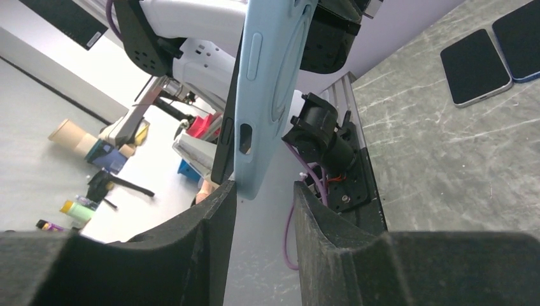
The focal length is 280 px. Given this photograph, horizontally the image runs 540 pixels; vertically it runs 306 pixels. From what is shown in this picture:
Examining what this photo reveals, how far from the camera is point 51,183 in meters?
2.361

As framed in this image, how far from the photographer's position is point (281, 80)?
116 mm

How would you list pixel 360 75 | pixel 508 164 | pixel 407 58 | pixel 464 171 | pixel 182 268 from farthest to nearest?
pixel 360 75 → pixel 407 58 → pixel 464 171 → pixel 508 164 → pixel 182 268

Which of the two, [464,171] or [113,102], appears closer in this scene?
[464,171]

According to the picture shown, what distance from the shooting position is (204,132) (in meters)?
1.356

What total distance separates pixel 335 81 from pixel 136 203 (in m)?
2.382

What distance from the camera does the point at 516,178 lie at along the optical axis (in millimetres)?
297

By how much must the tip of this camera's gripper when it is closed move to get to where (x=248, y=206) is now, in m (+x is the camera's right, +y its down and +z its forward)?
(-0.062, 0.118, 0.546)

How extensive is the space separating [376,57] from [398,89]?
0.175 m

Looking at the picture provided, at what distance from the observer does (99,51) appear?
2.923 m

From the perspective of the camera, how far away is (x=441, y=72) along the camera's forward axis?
1.534 feet

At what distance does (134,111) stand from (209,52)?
566 millimetres

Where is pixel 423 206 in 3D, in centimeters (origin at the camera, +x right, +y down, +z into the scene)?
(19.2, 7.1, 35.6)

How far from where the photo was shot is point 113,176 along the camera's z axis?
8.140 feet

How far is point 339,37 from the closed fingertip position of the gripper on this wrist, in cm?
17.3

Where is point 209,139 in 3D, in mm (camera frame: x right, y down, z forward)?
(-330, -59, 1386)

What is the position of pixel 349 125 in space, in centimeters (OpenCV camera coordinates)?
(15.1, -5.3, 55.5)

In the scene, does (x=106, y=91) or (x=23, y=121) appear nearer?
(x=23, y=121)

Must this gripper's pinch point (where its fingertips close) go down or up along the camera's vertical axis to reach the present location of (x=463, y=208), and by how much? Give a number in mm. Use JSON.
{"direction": "down", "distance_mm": 47}

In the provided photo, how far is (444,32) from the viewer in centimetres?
52.2

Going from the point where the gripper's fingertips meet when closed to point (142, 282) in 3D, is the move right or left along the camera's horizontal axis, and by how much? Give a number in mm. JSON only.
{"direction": "left", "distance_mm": 19}

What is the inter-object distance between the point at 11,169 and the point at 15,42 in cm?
126.3

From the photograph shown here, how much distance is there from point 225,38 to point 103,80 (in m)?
3.175

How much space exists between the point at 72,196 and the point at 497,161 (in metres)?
2.946

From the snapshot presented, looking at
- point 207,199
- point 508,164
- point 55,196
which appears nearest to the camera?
point 207,199

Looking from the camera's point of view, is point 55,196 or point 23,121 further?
point 23,121

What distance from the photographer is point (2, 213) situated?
81.42 inches
